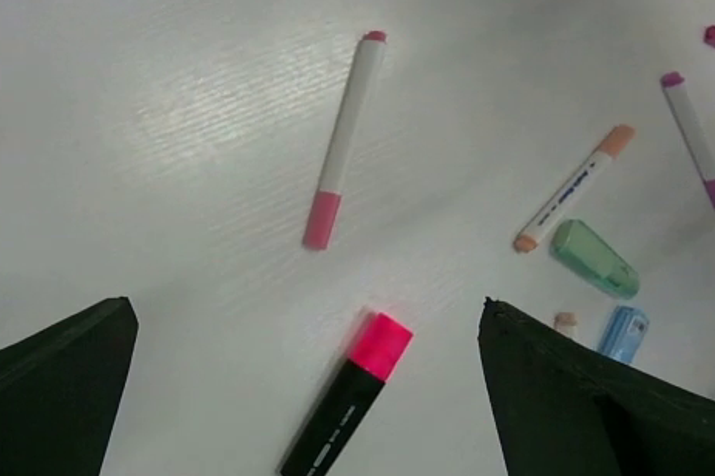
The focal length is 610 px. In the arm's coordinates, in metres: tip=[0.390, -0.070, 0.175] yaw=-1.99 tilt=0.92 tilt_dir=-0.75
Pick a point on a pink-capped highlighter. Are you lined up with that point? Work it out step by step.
Pink-capped highlighter: pixel (362, 79)
Going straight down, the gripper lands at: (183, 269)
Error right in the image ≈ 0.097 m
Error up in the image ≈ 0.100 m
Image right, in the arm's axes = (cos(yaw), sin(yaw)) = (cos(-1.99), sin(-1.99)) = (-0.407, -0.913)
Image up, in the arm's axes = (-sin(yaw), cos(yaw)) = (0.913, -0.407)
Move = error right × image right + error up × image up = 0.097 × (-0.407, -0.913) + 0.100 × (0.913, -0.407) = (0.052, -0.129) m
New position = tip + move = (0.390, -0.070) + (0.052, -0.129) = (0.442, -0.199) m
Length of the move = √(0.052² + (-0.129)²) = 0.139 m
Lined up (within 0.02 m)? 0.139 ≥ 0.02, so no
